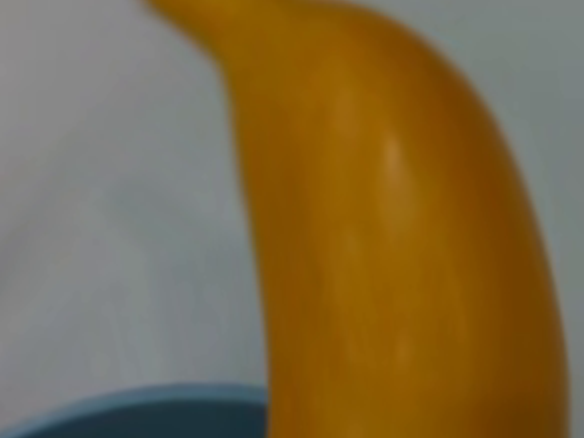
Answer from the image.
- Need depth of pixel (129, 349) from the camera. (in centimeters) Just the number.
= 28.5
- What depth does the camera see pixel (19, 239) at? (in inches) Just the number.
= 12.1
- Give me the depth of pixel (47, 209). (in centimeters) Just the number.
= 31.0
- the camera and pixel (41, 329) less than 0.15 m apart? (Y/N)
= N.
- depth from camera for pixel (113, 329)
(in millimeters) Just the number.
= 288
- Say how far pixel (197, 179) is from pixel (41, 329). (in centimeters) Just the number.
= 5.2
